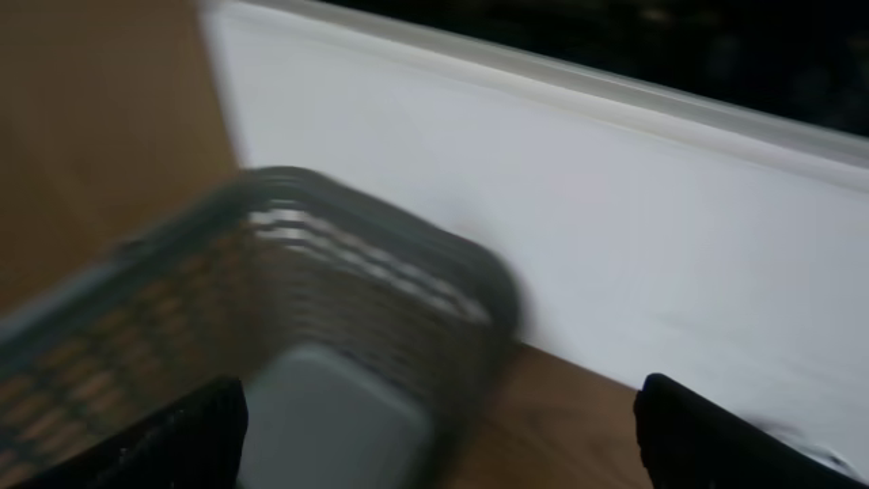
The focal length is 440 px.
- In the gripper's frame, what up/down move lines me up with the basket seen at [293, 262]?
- 15.8 centimeters down
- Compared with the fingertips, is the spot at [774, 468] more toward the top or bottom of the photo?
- bottom
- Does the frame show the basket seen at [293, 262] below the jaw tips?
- no
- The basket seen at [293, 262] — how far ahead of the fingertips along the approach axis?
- about 35.5 centimeters
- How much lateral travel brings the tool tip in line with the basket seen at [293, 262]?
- 15.8 centimeters to the left
